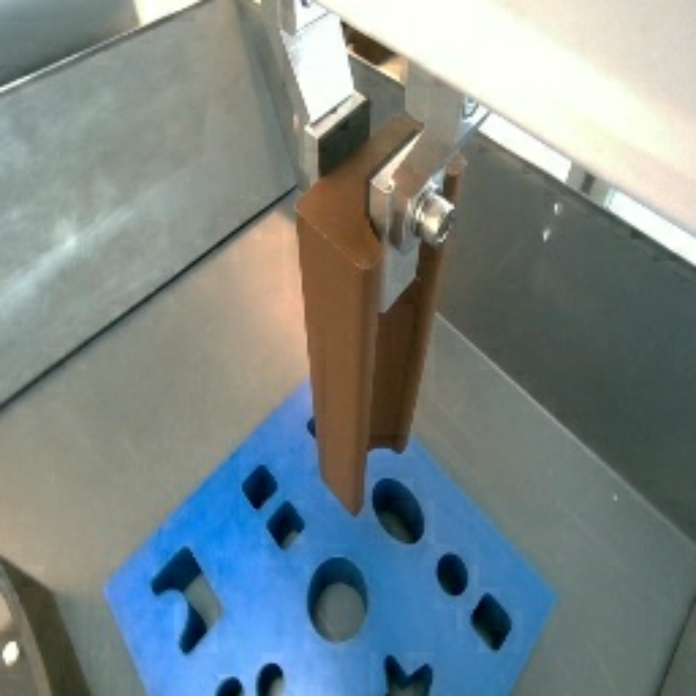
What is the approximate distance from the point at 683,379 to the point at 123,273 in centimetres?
54.1

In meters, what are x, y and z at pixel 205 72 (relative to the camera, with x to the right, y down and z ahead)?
(-0.171, -0.263, 0.534)

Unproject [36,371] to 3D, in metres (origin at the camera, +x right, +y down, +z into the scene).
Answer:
(-0.321, 0.019, 0.445)

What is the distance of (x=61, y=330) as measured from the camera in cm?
45.5

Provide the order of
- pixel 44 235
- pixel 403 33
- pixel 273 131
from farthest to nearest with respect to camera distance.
pixel 273 131, pixel 44 235, pixel 403 33

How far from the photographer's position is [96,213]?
0.473 metres

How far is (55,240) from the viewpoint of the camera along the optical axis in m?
0.454

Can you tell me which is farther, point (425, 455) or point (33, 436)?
point (33, 436)

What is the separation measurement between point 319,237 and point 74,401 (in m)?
0.422

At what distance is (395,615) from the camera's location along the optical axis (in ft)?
0.947

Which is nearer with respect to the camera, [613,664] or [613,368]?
[613,664]

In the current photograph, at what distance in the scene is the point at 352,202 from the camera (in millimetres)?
119

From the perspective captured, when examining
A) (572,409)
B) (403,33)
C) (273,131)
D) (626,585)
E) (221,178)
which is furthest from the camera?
(273,131)

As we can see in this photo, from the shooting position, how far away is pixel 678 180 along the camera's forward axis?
0.061 m

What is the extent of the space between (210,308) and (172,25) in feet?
0.880

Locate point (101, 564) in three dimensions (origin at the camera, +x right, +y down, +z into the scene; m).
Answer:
(-0.203, 0.139, 0.358)

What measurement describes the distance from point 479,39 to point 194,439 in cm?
39.5

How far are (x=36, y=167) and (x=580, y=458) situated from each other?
0.594 m

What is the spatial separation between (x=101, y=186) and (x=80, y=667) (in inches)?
14.31

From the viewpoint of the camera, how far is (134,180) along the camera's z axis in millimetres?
493

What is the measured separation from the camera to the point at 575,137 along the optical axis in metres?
0.067

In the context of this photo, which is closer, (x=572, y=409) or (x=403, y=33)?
(x=403, y=33)

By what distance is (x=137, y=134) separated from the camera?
49.5cm
